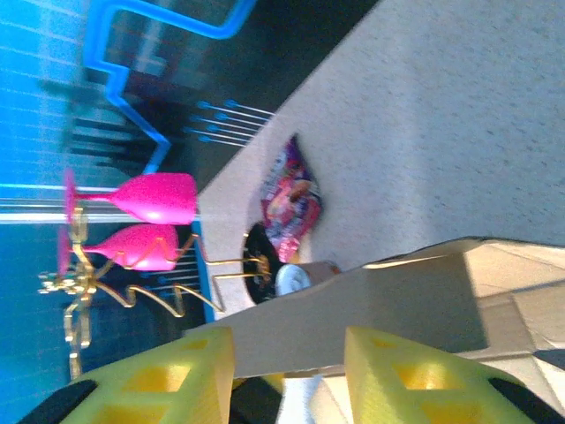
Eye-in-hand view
Q: For the log: distance between the point at 469,152 and the point at 364,397 in centimeters?
A: 32.5
Q: Of the point at 142,26 and the point at 469,152, which sits deeper in the scene?
A: point at 142,26
Q: Next, the distance between the point at 403,53 and the point at 420,124. (Unit: centimeters)
A: 8.8
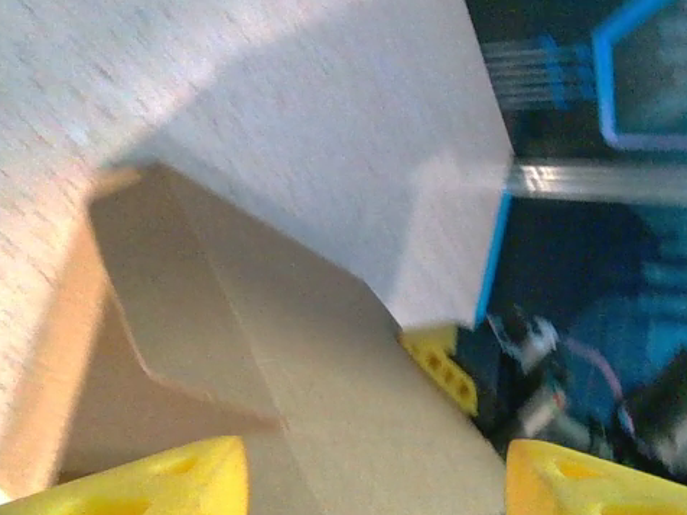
Q: For the log: distance between the point at 474,166 and the point at 146,224 in centimeters?
A: 57.5
Q: Of the point at 524,507 and the point at 683,475, which sits deeper in the scene?
A: point at 683,475
Q: Next, the distance between the point at 199,183 and the point at 683,475. (Unit: centimeters)
A: 33.4
